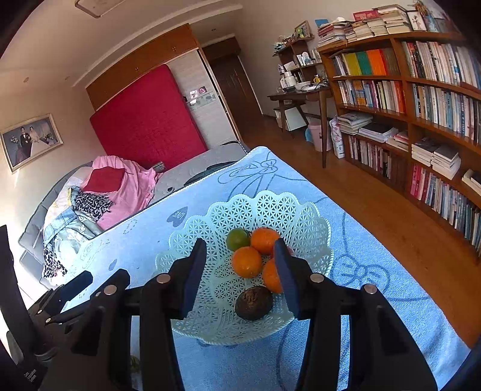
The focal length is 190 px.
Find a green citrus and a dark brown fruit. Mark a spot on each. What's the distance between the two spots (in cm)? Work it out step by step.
Green citrus: at (237, 239), depth ≈ 24.9 cm
Dark brown fruit: at (254, 302), depth ≈ 15.7 cm
Difference across the image ≈ 4.7 cm
Depth difference = 24.9 - 15.7 = 9.2 cm
Straight-line distance = sqrt(difference across the image^2 + depth difference^2) = sqrt(4.7^2 + 9.2^2) = 10.3 cm
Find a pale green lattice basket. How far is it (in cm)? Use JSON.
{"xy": [210, 217], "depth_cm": 29.0}
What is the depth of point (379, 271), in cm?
15.0
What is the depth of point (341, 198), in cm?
123.6
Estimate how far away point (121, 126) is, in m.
2.64
